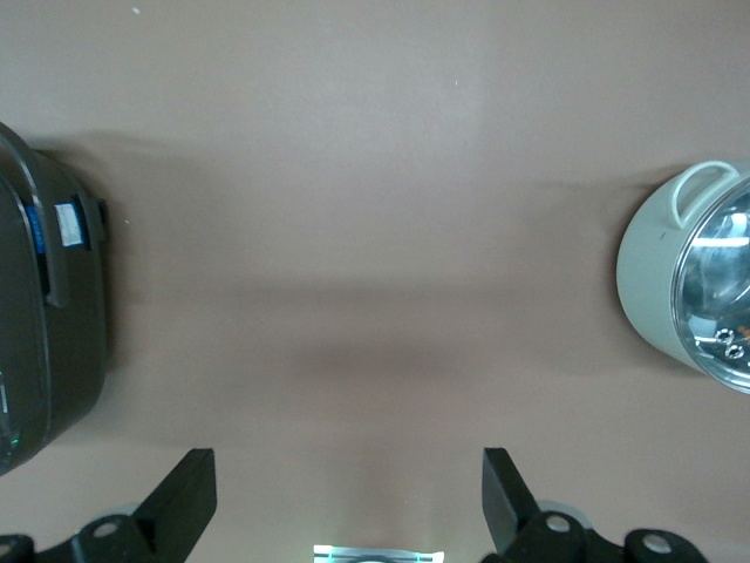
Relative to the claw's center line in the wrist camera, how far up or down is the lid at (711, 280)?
Up by 4.3 centimeters.

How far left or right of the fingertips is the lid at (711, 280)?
Right by 34.0 centimeters.

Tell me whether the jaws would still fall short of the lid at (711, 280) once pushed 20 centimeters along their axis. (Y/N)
Y.

